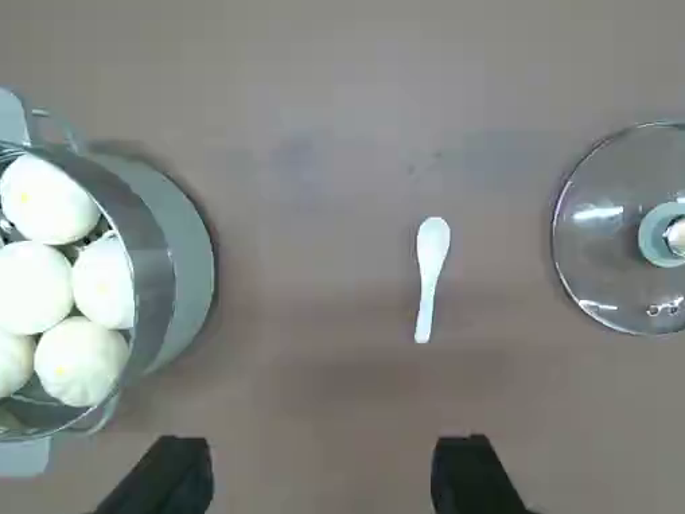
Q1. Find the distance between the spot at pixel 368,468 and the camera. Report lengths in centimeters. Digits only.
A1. 62.1

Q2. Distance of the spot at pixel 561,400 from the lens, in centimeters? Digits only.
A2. 59.9

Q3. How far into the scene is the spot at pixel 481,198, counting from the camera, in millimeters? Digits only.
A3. 580

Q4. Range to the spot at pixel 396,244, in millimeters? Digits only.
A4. 590

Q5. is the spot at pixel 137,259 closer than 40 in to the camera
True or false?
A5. true

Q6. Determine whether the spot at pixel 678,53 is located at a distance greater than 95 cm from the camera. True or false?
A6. false

